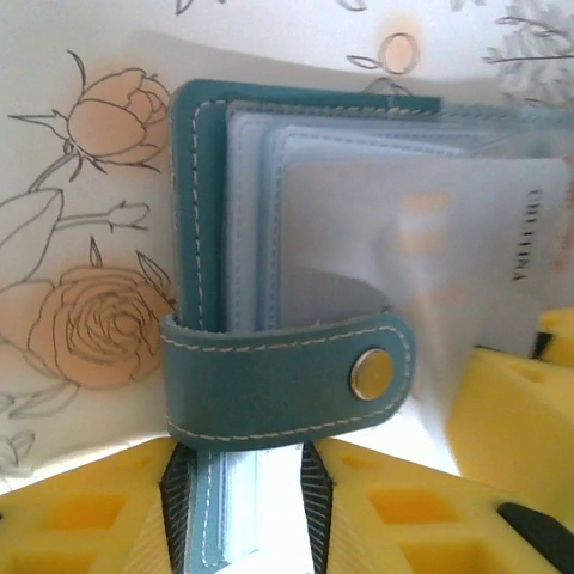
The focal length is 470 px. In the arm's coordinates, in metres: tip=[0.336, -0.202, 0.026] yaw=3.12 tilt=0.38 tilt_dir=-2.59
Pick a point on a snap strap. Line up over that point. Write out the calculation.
Snap strap: at (285, 383)
Going straight down, the gripper lands at: (240, 442)
Gap right in the image ≈ 0.003 m
Gap up in the image ≈ 0.022 m
Image right, in the arm's axes = (cos(yaw), sin(yaw)) = (cos(3.12), sin(3.12)) = (-1.000, 0.022)
Image up, in the arm's axes = (-sin(yaw), cos(yaw)) = (-0.022, -1.000)
Move = gap right * image right + gap up * image up = 0.003 * (-1.000, 0.022) + 0.022 * (-0.022, -1.000) = (-0.003, -0.022) m
New position = tip + move = (0.336, -0.202) + (-0.003, -0.022) = (0.333, -0.224) m
Length of the move = sqrt((-0.003)^2 + (-0.022)^2) = 0.022 m
Lined up before the move (within 0.02 m)? 0.022 >= 0.02, so no
